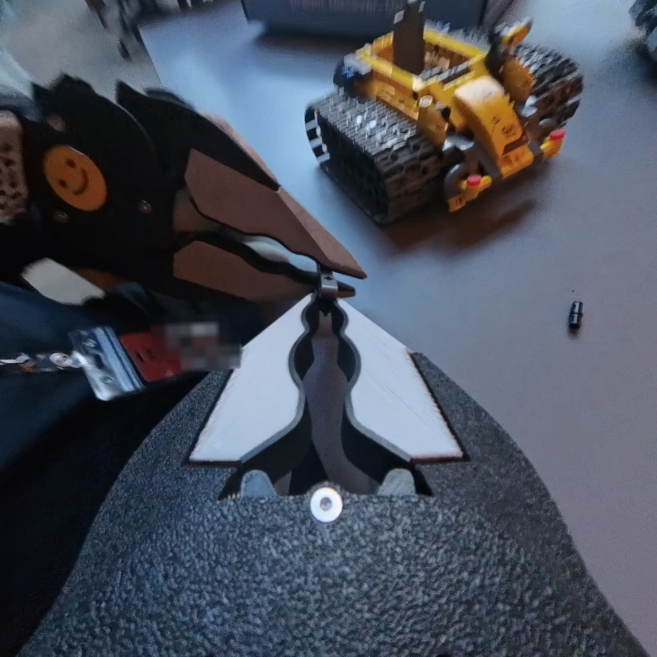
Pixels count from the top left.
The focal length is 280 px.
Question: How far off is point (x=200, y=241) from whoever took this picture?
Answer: about 14.1 cm

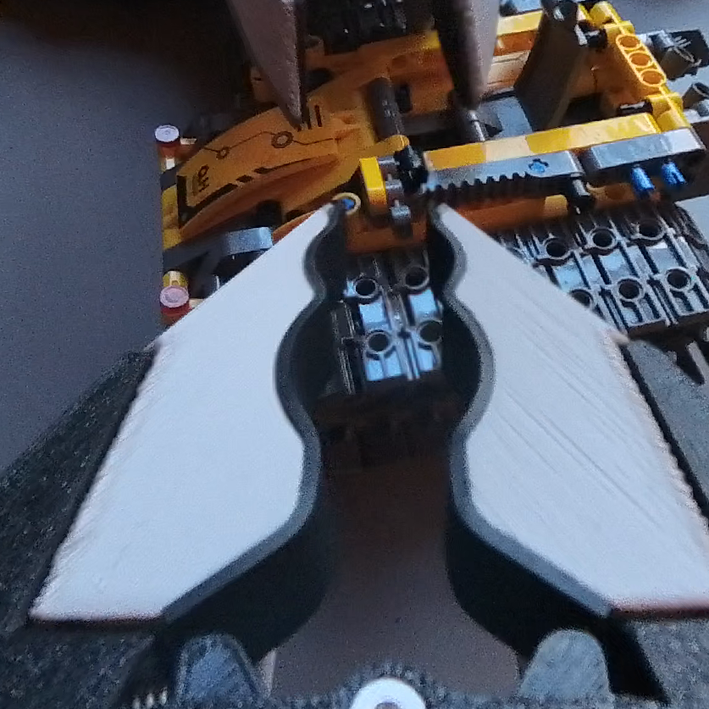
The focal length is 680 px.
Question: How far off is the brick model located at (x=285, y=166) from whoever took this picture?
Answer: about 16.1 cm

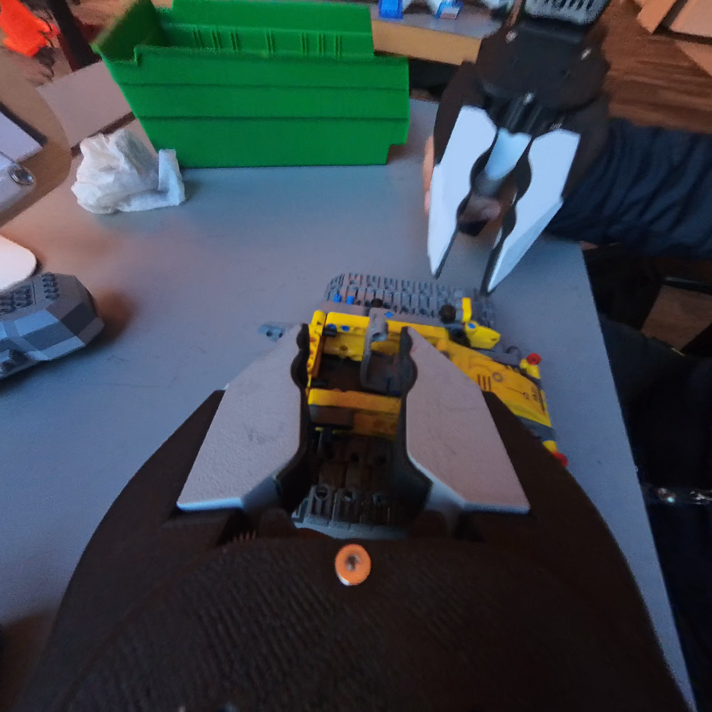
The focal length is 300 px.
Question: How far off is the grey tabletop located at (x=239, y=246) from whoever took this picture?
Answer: about 28.6 cm

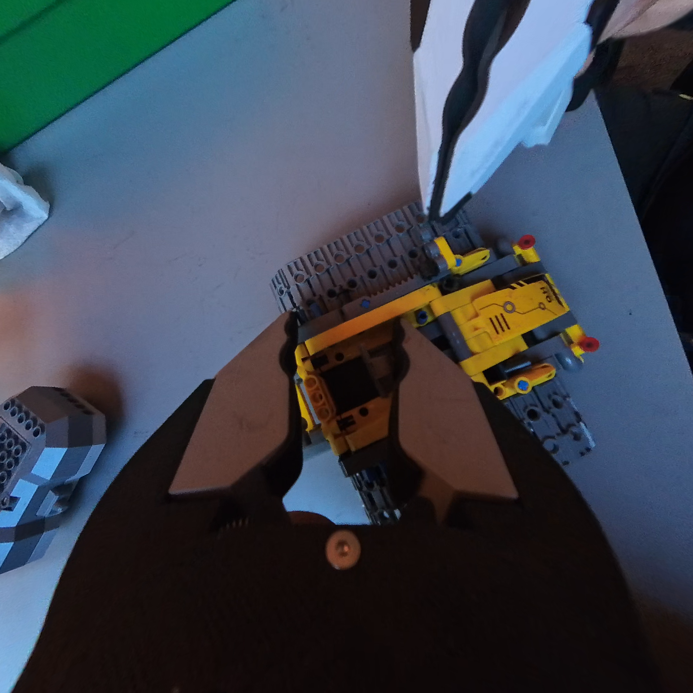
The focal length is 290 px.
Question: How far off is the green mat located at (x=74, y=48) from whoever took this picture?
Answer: about 21.2 cm

